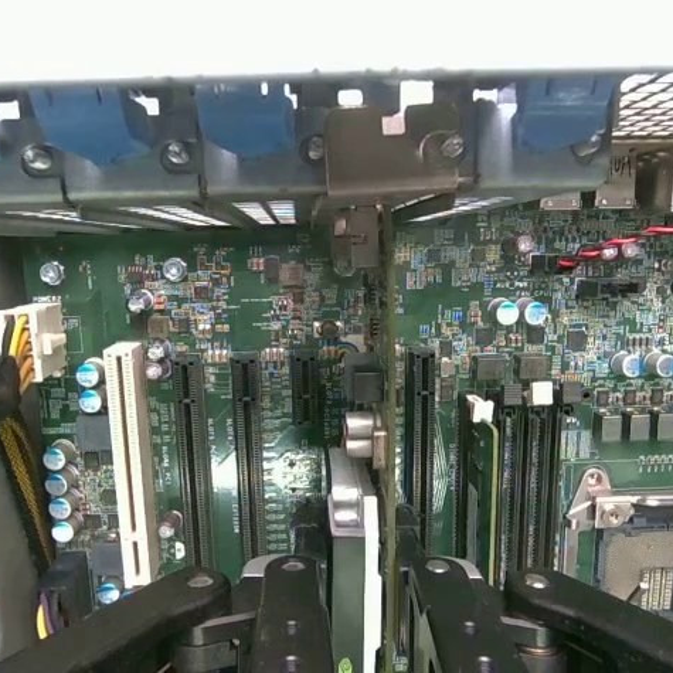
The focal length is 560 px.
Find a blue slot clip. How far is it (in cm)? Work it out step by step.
Pixel: (245, 119)
Edges: (199, 122), (294, 118)
Size in the image = √((294 − 199)² + (122 − 118)²) = 95 px
Real size ≈ 1.2 cm
Distance from the camera = focal length × real size ÷ size in the image = 560 × 1.2 ÷ 95 = 7.1 cm
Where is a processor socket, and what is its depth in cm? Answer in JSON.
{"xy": [663, 553], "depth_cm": 21.4}
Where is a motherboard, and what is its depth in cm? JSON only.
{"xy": [254, 296], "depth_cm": 19.5}
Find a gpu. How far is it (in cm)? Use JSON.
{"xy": [354, 519], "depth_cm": 12.6}
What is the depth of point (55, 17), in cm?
4.1
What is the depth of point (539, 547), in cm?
21.1
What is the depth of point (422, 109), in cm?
8.3
